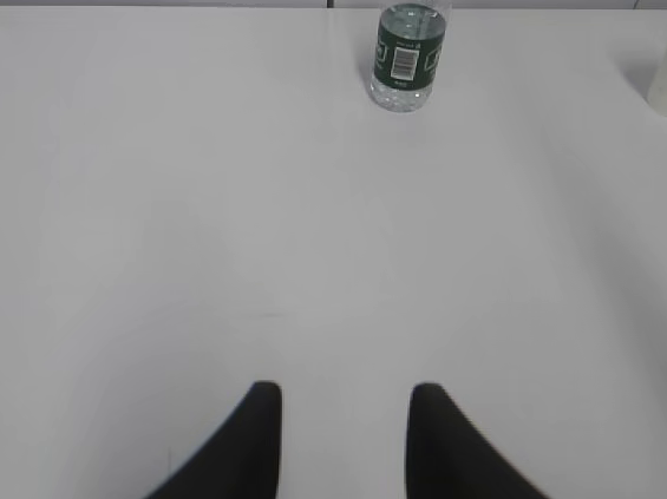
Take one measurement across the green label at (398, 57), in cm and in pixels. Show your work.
Actual span ≈ 5.6 cm
Edges: (377, 54), (437, 63)
Span in pixels = √((437 − 377)² + (63 − 54)²) = 61 px
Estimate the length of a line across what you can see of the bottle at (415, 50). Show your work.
Actual span ≈ 5.5 cm
Edges: (378, 42), (438, 55)
Span in pixels = √((438 − 378)² + (55 − 42)²) = 61 px
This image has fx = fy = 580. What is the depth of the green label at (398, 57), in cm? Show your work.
Depth = focal length × actual span / span in pixels = 580 × 5.6 / 61 = 53.2 cm
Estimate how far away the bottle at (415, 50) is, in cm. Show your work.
Depth = focal length × actual span / span in pixels = 580 × 5.5 / 61 = 52.3 cm
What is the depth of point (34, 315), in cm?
37.8
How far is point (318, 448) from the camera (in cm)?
33.4
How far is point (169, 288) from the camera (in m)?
0.399
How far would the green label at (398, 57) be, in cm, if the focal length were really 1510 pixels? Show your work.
Depth = focal length × actual span / span in pixels = 1510 × 5.6 / 61 = 138.6 cm
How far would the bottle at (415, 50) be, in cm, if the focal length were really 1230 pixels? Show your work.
Depth = focal length × actual span / span in pixels = 1230 × 5.5 / 61 = 110.9 cm
